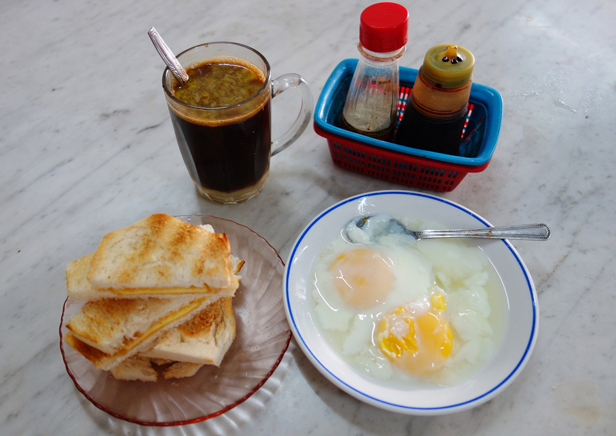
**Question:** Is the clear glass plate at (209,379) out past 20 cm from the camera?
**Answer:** yes

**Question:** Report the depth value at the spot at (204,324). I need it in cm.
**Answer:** 40.2 cm

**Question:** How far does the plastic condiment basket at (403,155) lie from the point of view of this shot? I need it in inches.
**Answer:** 18.2 in

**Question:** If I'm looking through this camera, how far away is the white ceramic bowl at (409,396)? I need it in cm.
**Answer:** 38.2 cm

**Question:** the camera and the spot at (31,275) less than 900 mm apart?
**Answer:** yes

